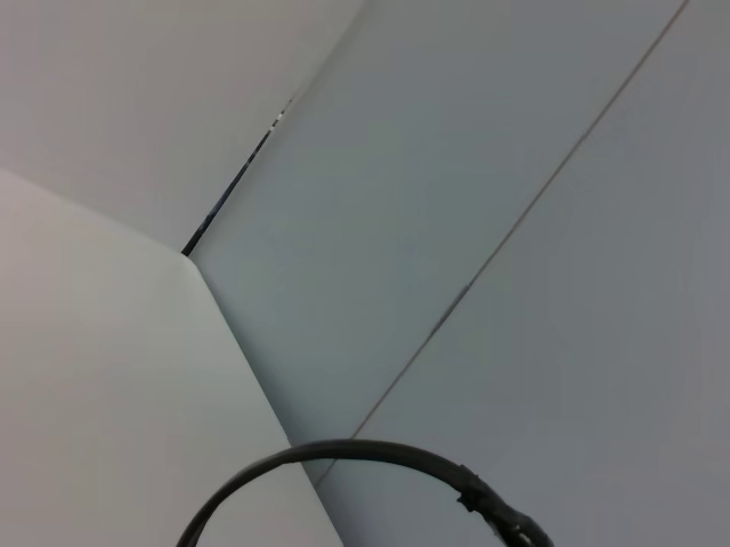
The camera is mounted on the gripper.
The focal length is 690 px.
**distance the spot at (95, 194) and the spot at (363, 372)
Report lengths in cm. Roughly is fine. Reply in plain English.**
Roughly 39 centimeters.

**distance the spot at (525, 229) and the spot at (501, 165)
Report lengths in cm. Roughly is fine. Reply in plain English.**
Roughly 7 centimeters.

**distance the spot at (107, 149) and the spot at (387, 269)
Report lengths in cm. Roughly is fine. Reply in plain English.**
Roughly 35 centimeters.

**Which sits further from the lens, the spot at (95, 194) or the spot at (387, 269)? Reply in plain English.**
The spot at (95, 194) is farther.

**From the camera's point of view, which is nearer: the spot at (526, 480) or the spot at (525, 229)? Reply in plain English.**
The closer one is the spot at (526, 480).

